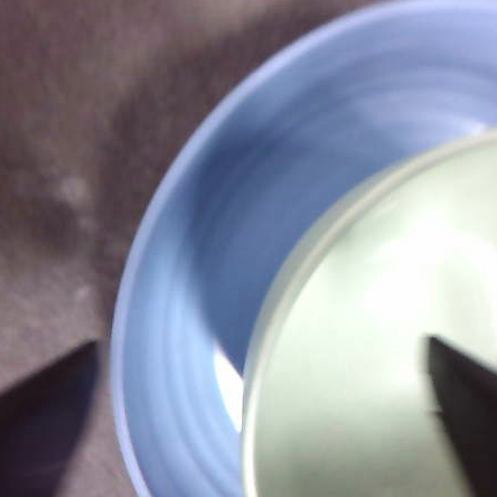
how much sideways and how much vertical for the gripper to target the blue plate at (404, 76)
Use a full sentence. Centering the claw on the blue plate at (404, 76) means moving it 4.2 centimeters right and 6.0 centimeters up.
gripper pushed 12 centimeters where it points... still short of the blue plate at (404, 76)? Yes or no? no
